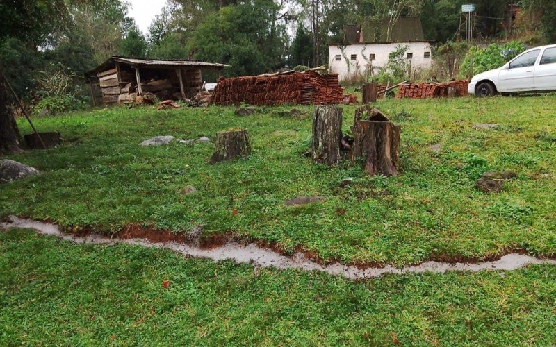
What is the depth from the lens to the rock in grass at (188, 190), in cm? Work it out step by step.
Opposite edges: (180, 192), (195, 188)
Real size across the view ≈ 21.4 cm
Apparent size = sqrt((195 - 180)^2 + (192 - 188)^2) = 16 px
Focal length ≈ 360 px
Depth = focal length * real size / apparent size = 360 * 21.4 / 16 = 481.5 cm
